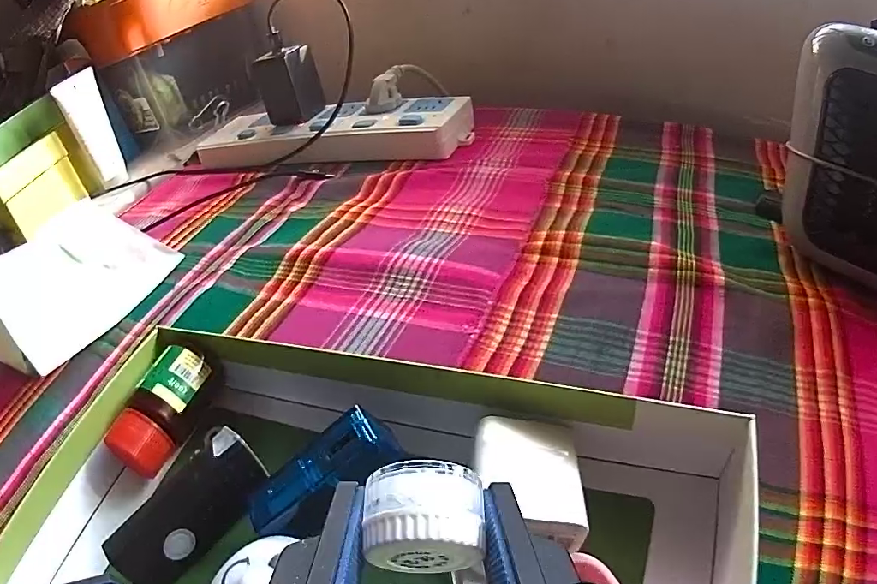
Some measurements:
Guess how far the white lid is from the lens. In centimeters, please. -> 10
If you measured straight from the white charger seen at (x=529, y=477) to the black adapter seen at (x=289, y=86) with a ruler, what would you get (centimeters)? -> 39
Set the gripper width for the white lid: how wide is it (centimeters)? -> 3
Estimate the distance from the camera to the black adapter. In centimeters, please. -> 39
